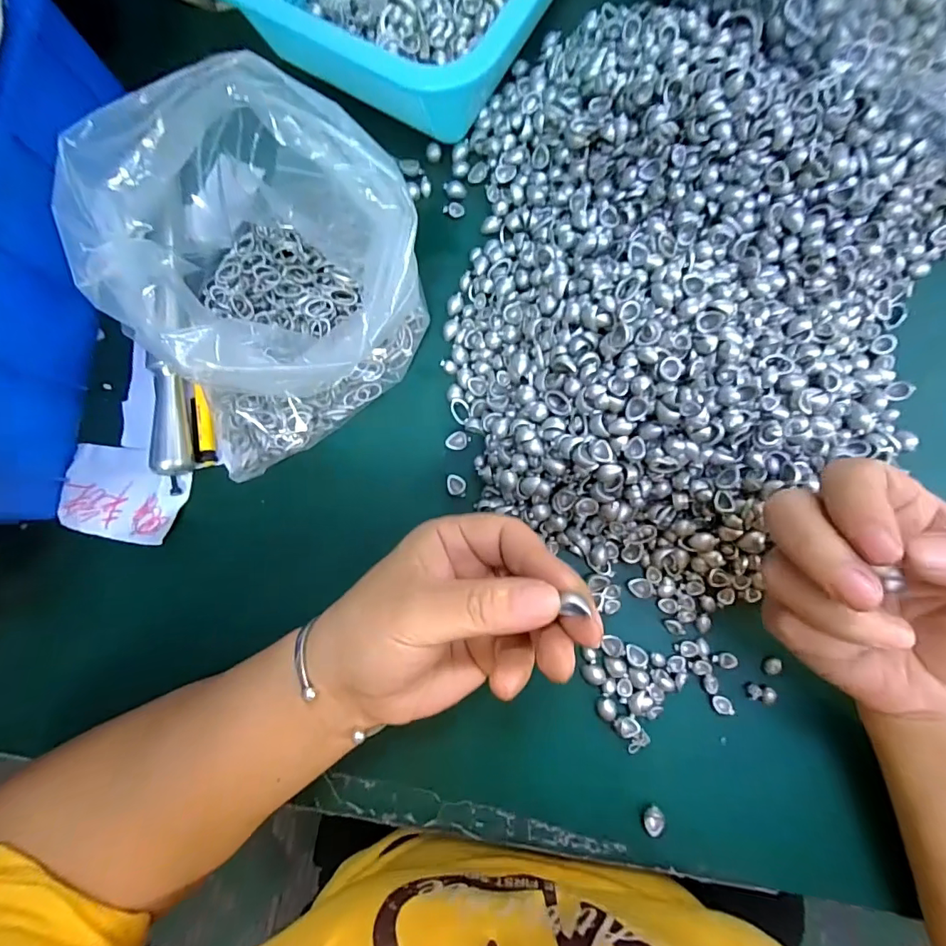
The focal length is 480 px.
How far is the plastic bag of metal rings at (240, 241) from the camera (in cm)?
24.2
